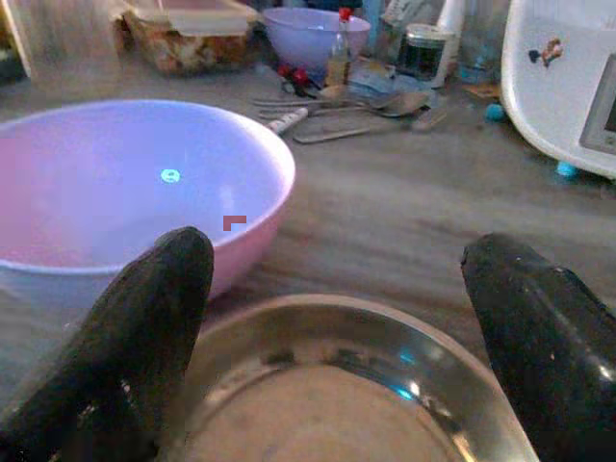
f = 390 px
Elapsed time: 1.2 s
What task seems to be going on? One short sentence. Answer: The gripper seems to be handling bowls on a kitchen counter.
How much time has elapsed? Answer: 1.2 seconds
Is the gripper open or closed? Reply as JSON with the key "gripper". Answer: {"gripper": "open"}
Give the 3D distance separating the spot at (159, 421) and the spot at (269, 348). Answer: 9.4 centimetres.
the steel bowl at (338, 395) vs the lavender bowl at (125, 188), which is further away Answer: The lavender bowl.
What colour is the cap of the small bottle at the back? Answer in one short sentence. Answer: The bottle's cap is red.
